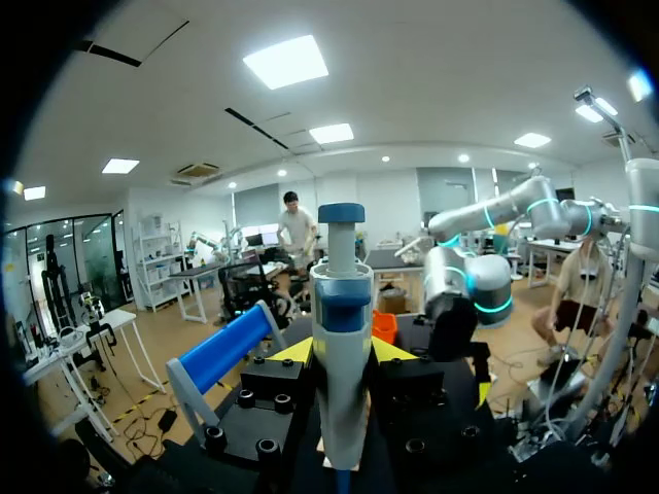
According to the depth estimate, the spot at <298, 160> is 3.90 m from the camera.
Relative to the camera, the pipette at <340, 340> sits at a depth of 0.08 m.
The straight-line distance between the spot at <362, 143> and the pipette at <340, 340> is 4.18 m.
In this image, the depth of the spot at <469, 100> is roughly 1.80 m.
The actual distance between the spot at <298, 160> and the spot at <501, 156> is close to 4.47 m.
